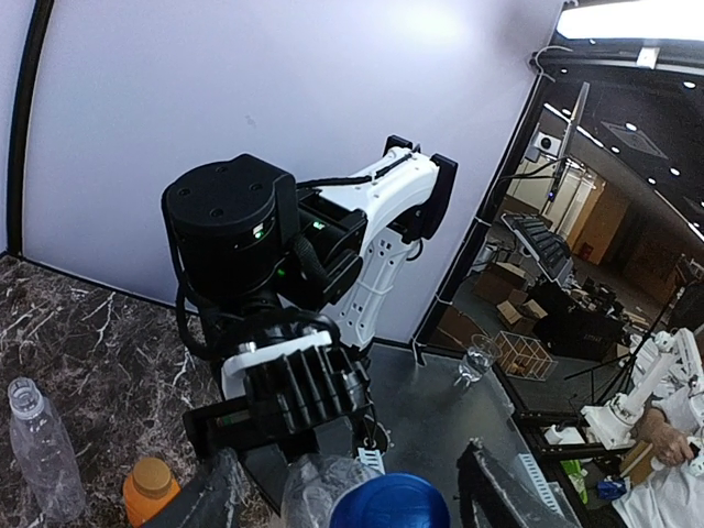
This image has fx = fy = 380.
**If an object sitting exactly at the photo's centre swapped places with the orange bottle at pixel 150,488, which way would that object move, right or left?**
left

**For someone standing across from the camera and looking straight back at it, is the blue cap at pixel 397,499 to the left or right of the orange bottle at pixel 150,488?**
left

